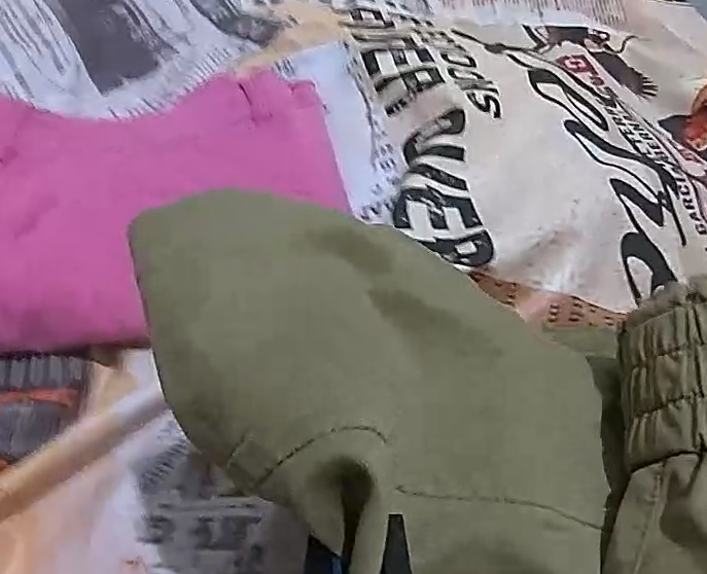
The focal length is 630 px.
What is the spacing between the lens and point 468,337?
5.94 inches

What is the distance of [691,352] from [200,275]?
0.129 meters

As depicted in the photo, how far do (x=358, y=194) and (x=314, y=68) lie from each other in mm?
113

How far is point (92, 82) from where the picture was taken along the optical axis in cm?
39.2

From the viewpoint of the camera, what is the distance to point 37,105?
0.359 metres

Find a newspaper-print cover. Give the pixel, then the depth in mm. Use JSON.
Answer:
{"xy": [521, 55], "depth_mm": 412}

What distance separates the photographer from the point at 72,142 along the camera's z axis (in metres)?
0.333

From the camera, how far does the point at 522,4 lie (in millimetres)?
513

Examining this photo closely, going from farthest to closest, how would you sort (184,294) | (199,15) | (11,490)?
1. (199,15)
2. (11,490)
3. (184,294)

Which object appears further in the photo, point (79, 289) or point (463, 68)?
point (463, 68)

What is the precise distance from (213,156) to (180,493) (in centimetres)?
18.1

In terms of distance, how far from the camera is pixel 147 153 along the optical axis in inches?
13.21

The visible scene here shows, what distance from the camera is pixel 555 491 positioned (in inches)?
5.39

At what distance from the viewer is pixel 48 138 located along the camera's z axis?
33.0cm

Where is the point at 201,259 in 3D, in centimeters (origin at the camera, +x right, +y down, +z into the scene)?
(-3.0, -0.6, 12.4)

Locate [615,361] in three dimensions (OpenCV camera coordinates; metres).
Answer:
(0.077, 0.020, 0.174)

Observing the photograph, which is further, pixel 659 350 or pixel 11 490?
pixel 11 490

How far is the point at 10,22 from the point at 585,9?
47.6 cm
